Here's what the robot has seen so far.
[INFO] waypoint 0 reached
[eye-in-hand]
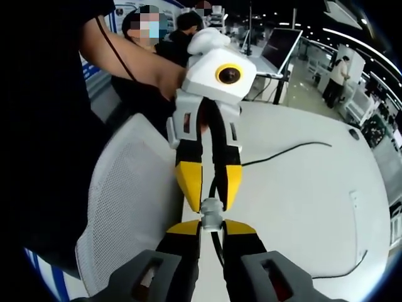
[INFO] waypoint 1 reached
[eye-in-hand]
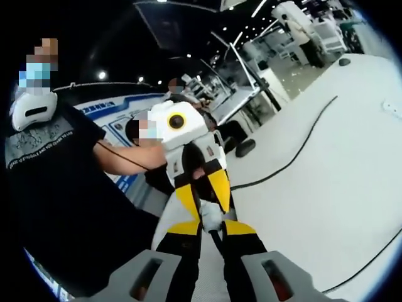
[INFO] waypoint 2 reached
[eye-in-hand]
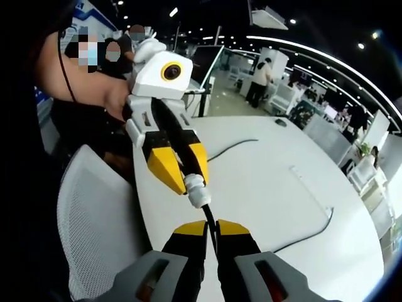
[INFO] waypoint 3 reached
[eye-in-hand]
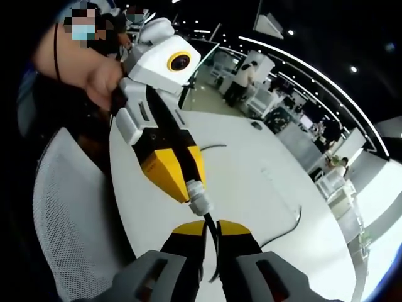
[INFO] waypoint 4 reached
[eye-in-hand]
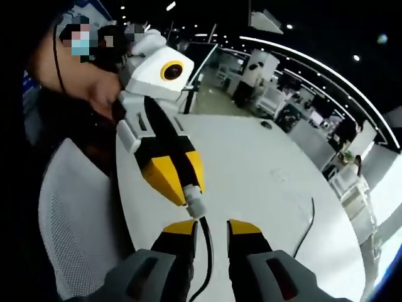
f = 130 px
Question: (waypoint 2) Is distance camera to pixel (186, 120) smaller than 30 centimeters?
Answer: yep

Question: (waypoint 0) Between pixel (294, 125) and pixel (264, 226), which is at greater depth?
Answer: pixel (294, 125)

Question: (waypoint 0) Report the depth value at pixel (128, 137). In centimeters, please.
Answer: roughly 24.4 centimeters

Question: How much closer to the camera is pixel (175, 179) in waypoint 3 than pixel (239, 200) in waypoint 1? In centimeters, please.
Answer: 26.3 centimeters

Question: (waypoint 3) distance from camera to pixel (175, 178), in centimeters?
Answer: roughly 11.0 centimeters

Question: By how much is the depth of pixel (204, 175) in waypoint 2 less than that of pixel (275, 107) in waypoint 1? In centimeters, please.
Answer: 53.0 centimeters

